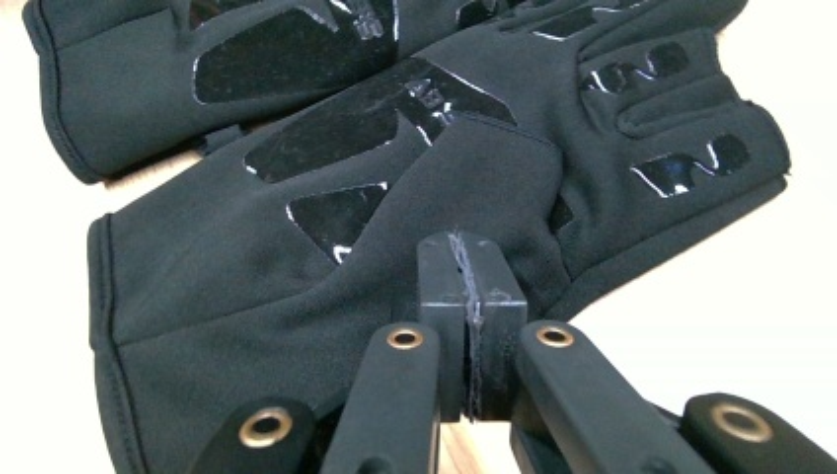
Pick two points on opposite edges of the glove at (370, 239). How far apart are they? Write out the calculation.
Physical size ≈ 19.3 cm
Edges: (97, 362), (728, 79)
Size in the image = sqrt((728 - 97)^2 + (362 - 79)^2) = 692 px
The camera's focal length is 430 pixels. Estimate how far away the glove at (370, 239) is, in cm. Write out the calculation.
Distance from the camera = focal length * physical size / size in the image = 430 * 19.3 / 692 = 12.0 cm
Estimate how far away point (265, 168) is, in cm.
12.6
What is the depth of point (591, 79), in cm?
13.0
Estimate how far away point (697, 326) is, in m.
0.107
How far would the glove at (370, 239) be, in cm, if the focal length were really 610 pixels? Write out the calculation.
Distance from the camera = focal length * physical size / size in the image = 610 * 19.3 / 692 = 17.0 cm
